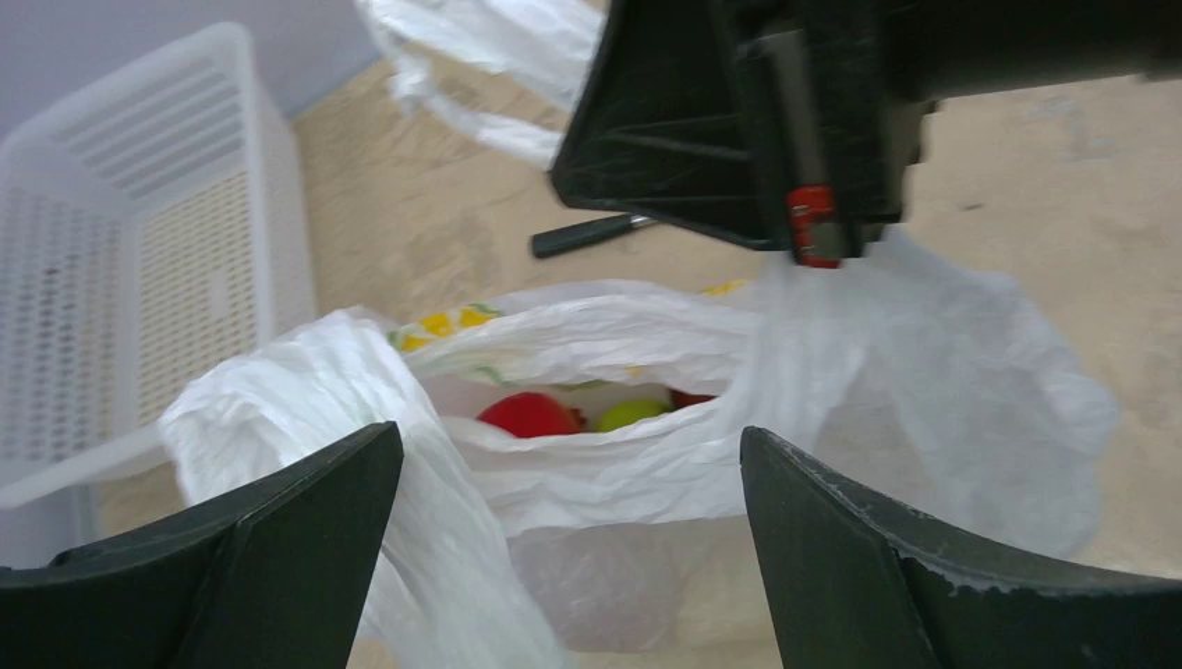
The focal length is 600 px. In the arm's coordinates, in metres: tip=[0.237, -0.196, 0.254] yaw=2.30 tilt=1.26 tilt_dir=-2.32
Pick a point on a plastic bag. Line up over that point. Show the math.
Plastic bag: at (326, 382)
Going straight down, the gripper lands at: (601, 464)
Offset right in the image ~ -0.070 m
Offset up in the image ~ 0.019 m
Image right, in the arm's axes = (cos(yaw), sin(yaw)) = (cos(2.30), sin(2.30)) = (-0.666, 0.746)
Image up, in the arm's axes = (-sin(yaw), cos(yaw)) = (-0.746, -0.666)
Move = offset right * image right + offset up * image up = -0.070 * (-0.666, 0.746) + 0.019 * (-0.746, -0.666) = (0.032, -0.065) m
New position = tip + move = (0.237, -0.196) + (0.032, -0.065) = (0.269, -0.261) m
Length of the move = sqrt(0.032**2 + (-0.065)**2) = 0.072 m
Lined up already (within 0.02 m)? 0.072 >= 0.02, so no
